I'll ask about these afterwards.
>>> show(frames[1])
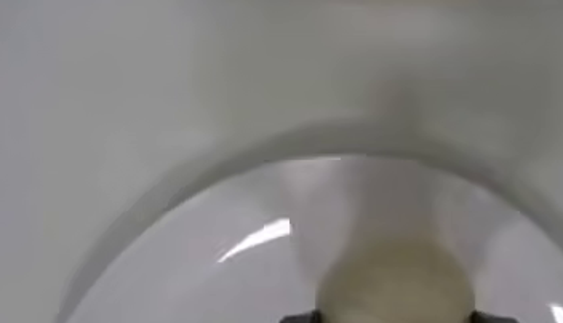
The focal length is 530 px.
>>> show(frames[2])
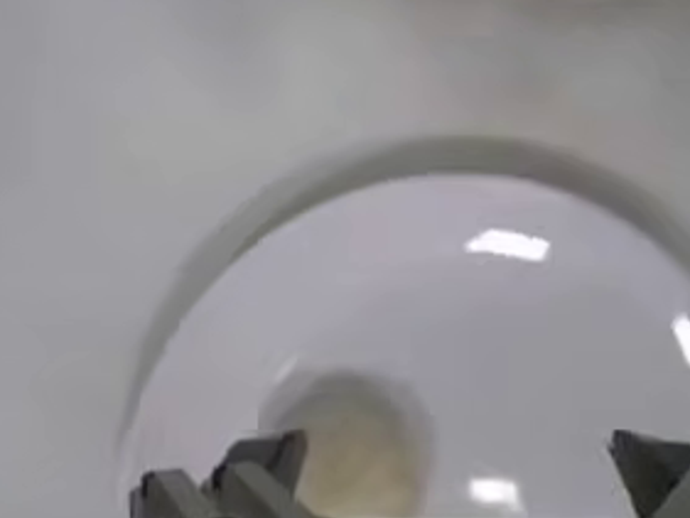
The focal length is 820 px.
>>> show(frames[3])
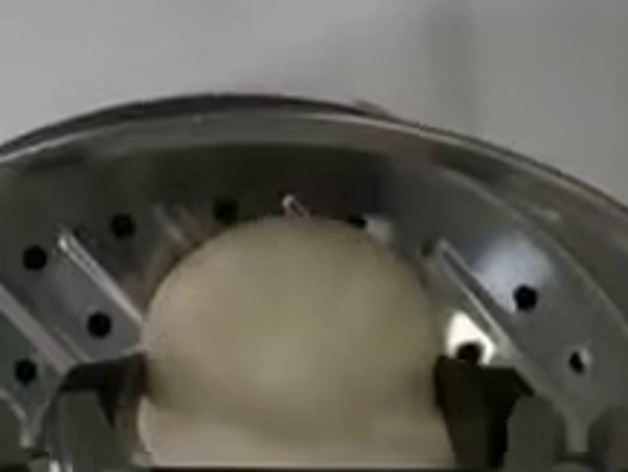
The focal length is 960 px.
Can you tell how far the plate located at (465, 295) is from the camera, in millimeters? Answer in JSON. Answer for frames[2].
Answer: {"result_mm": 394}
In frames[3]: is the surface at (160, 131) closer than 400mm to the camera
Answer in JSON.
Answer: {"result": true}
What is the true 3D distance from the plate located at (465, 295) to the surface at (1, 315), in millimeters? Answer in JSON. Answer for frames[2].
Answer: {"result_mm": 221}
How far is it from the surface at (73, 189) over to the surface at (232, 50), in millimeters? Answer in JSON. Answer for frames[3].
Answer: {"result_mm": 174}
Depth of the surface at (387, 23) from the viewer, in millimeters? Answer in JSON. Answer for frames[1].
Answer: {"result_mm": 313}
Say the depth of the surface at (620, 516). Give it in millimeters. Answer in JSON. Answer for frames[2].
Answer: {"result_mm": 390}
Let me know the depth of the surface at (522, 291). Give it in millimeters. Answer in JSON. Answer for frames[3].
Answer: {"result_mm": 277}
